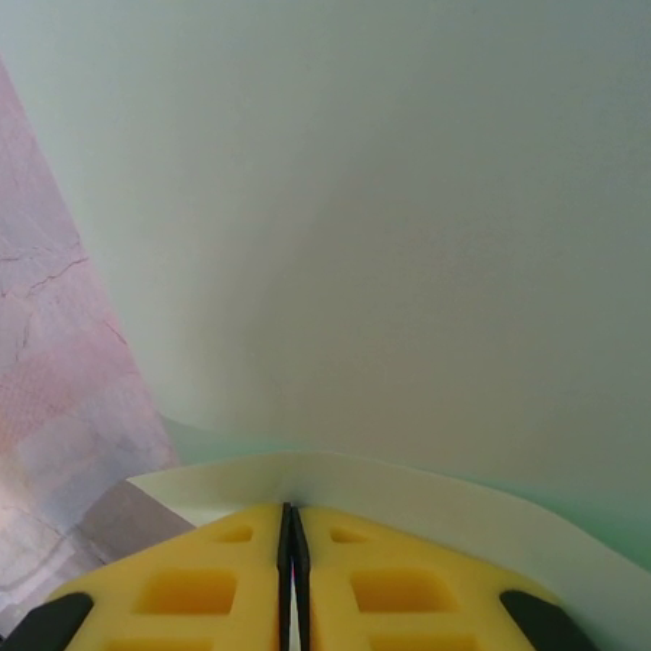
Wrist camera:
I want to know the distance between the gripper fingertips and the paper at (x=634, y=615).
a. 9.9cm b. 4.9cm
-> b.
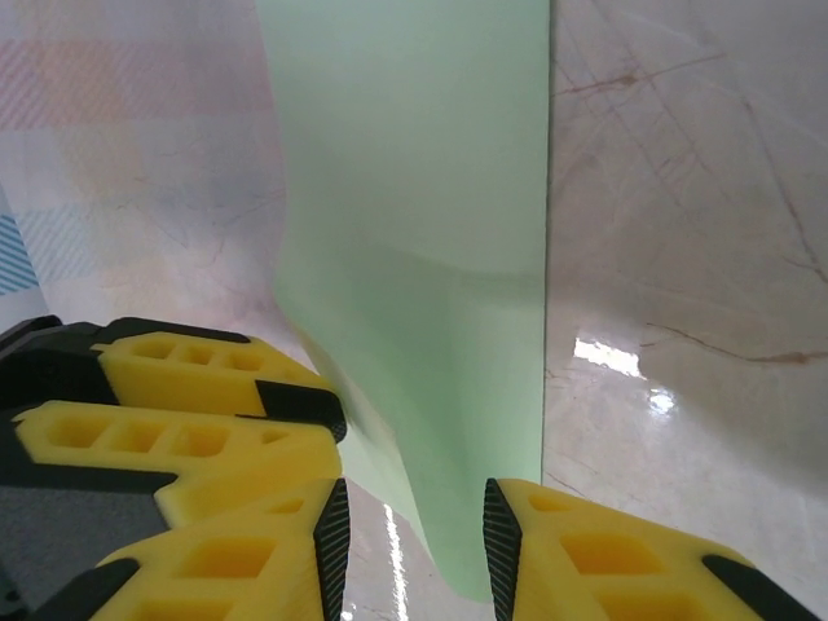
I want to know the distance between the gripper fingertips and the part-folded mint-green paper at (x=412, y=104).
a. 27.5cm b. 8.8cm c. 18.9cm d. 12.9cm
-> b.
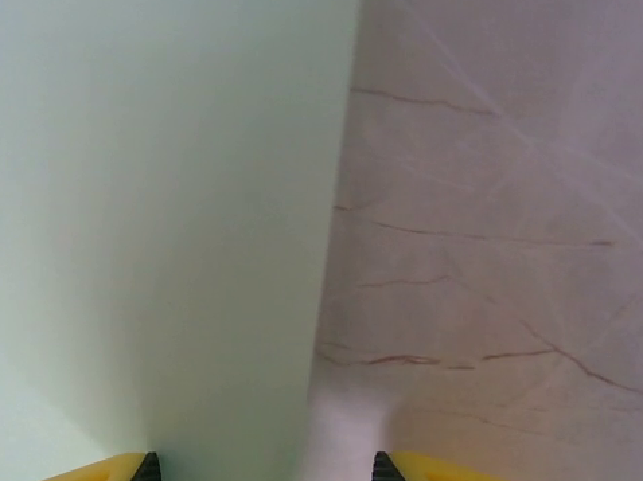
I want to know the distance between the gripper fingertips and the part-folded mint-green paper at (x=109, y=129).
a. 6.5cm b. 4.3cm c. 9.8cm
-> a.
